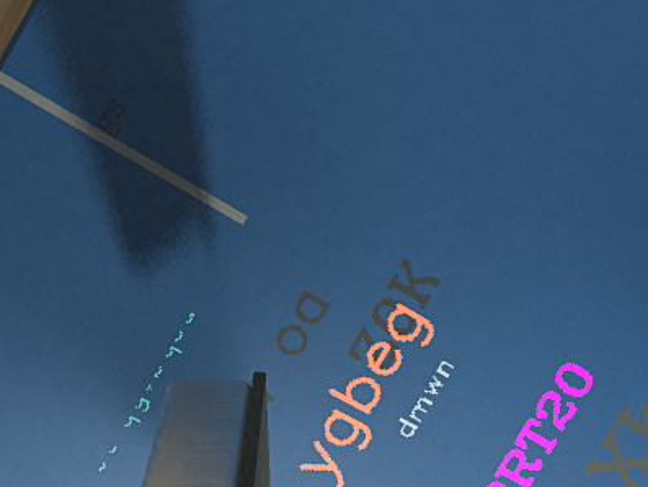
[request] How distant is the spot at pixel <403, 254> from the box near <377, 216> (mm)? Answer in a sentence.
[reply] My estimate is 7 mm.
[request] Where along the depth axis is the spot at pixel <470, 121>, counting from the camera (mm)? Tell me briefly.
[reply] Depth: 140 mm.
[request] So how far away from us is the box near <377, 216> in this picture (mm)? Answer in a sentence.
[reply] I'd estimate 138 mm.
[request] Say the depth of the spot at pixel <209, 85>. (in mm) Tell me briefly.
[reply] Around 130 mm.
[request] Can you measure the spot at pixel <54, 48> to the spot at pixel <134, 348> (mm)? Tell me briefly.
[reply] 40 mm
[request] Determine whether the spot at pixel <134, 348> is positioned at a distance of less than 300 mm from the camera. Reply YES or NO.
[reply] YES
